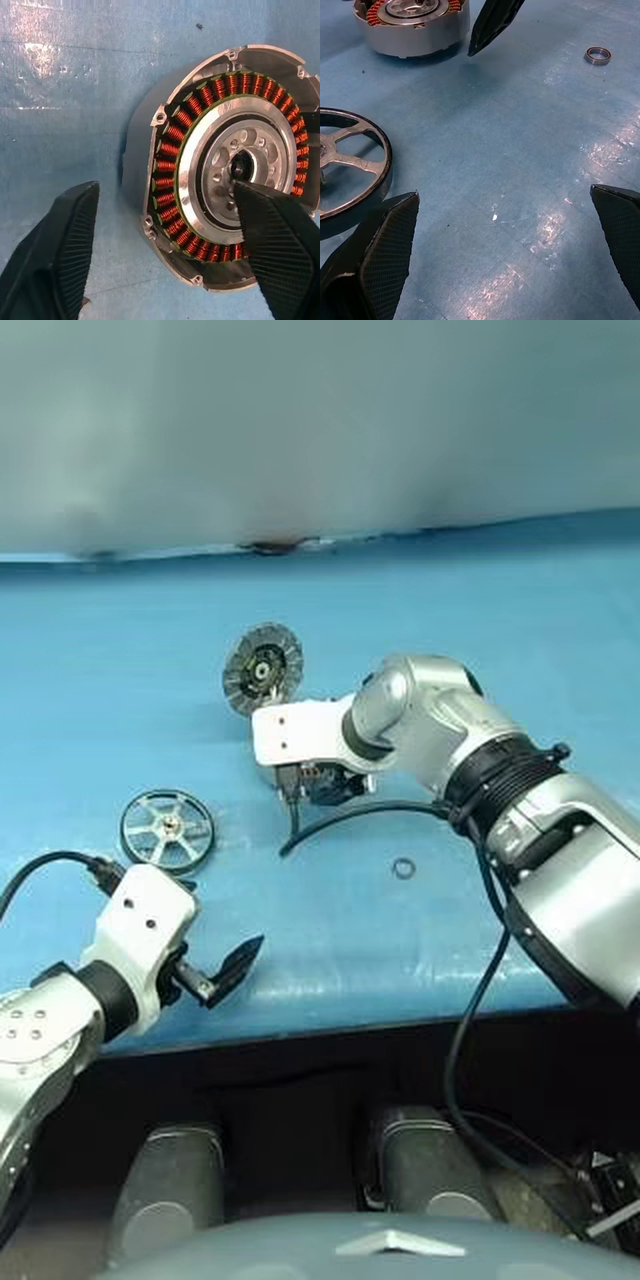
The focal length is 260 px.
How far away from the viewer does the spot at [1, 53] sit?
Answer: 4 inches.
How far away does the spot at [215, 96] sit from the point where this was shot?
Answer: 4 inches.
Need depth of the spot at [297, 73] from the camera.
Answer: 5 inches.
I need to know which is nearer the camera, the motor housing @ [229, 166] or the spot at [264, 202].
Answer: The spot at [264, 202].
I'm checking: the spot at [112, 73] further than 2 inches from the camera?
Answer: Yes.
